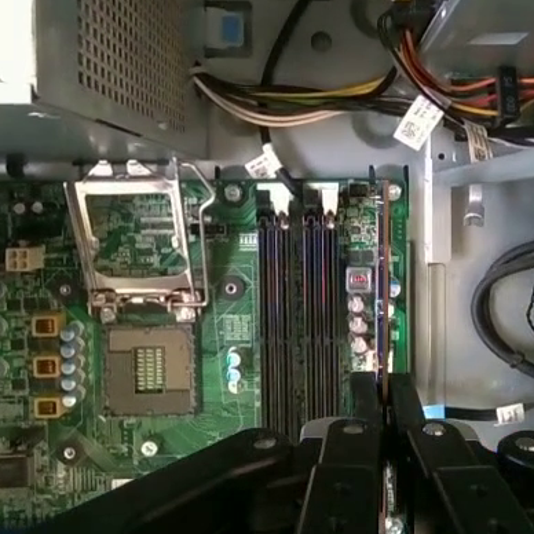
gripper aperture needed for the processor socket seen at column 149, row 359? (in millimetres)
39 millimeters.
